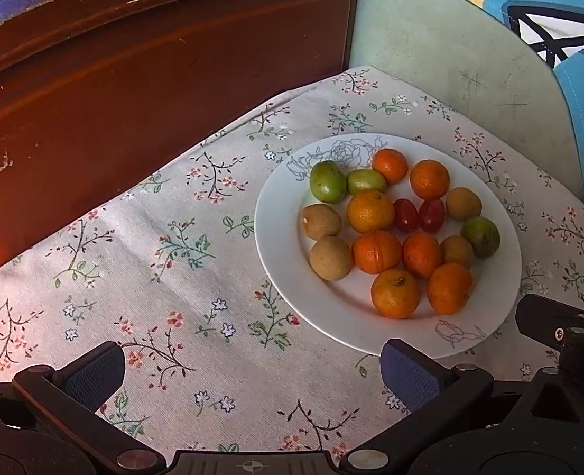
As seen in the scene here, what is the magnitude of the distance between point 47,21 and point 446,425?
0.254 m

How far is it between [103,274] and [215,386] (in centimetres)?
11.4

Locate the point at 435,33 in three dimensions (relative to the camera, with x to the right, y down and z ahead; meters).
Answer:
(0.153, -0.210, 0.351)

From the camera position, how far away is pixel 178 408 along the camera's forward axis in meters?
0.203

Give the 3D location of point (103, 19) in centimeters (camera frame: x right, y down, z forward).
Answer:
(-11.2, -13.5, 19.5)

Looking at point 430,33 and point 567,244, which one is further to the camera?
point 430,33

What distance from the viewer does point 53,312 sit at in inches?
9.03

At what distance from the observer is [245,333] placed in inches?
9.31

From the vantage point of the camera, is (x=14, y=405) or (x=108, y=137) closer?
(x=14, y=405)

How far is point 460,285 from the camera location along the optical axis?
227 mm

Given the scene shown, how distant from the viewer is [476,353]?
0.768 feet

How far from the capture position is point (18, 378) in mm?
77

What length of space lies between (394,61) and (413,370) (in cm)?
38.9

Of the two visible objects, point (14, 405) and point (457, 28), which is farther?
point (457, 28)

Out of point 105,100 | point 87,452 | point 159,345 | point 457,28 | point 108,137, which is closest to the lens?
point 87,452

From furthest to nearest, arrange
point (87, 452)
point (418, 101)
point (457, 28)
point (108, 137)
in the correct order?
point (418, 101), point (457, 28), point (108, 137), point (87, 452)

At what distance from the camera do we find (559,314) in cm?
13.5

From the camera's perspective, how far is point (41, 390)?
0.075 m

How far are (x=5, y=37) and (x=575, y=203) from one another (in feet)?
1.538

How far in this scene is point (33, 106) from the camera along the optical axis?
20.7 centimetres

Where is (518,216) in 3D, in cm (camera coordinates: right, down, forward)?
(19.8, -2.0, 30.4)

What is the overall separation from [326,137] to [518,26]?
217mm

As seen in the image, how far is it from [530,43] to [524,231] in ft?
0.558
